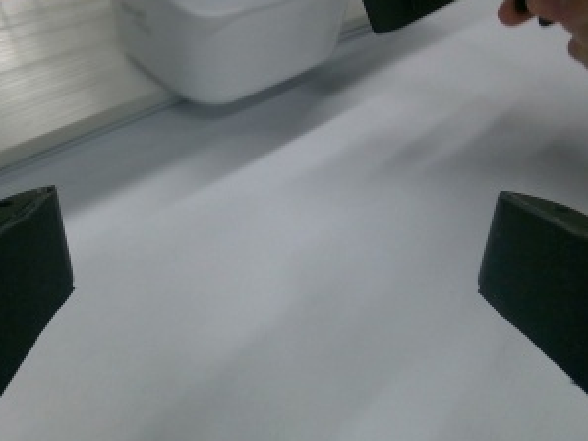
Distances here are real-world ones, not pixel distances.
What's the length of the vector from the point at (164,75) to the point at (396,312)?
It comes to 0.171 meters.
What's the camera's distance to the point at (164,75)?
0.230 meters or so.
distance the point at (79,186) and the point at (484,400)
0.196 meters or so.
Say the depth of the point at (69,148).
Maybe 0.215 meters.
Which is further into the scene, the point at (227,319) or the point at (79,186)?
The point at (79,186) is deeper.
